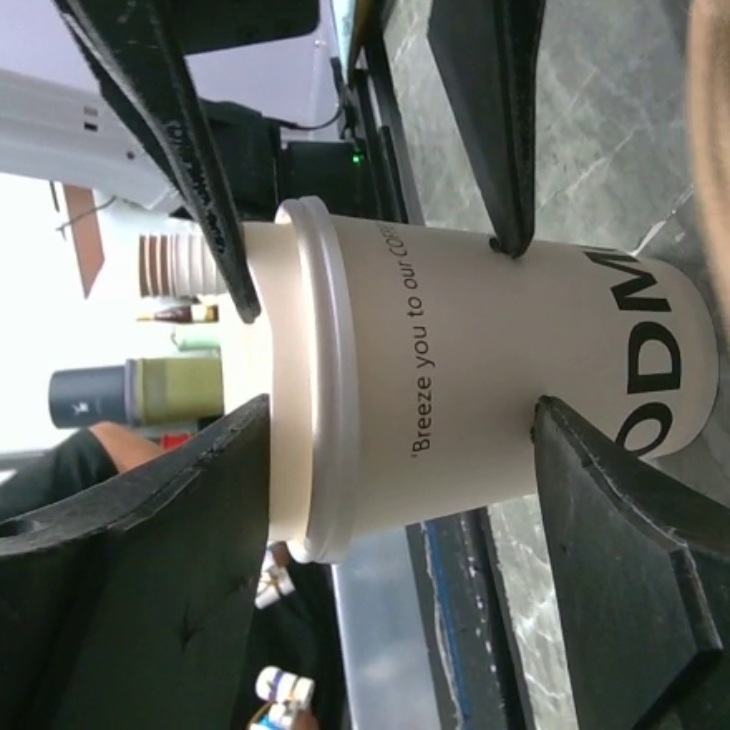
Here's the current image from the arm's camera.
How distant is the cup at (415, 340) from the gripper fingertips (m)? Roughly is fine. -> 0.02
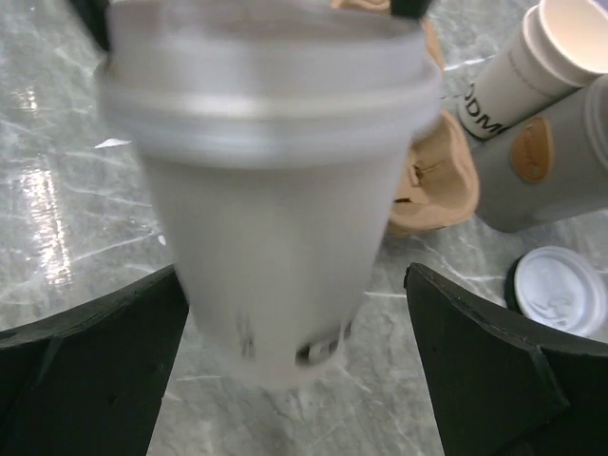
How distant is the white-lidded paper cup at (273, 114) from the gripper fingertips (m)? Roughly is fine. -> 0.09
